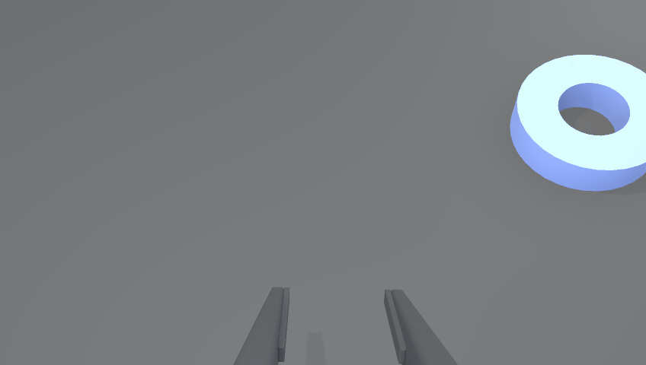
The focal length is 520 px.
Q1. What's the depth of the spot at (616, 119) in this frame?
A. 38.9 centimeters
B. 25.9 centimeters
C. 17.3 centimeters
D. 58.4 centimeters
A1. B. 25.9 centimeters

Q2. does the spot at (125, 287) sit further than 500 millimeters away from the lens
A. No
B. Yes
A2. A. No

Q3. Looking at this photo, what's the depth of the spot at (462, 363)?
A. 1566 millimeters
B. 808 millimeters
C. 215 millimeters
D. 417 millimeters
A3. C. 215 millimeters

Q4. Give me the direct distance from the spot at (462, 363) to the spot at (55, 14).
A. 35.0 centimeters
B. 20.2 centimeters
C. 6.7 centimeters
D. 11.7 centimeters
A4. A. 35.0 centimeters

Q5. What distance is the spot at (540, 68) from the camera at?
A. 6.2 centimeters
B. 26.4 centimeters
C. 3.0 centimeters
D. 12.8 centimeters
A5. B. 26.4 centimeters

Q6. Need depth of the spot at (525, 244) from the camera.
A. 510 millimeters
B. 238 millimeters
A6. B. 238 millimeters

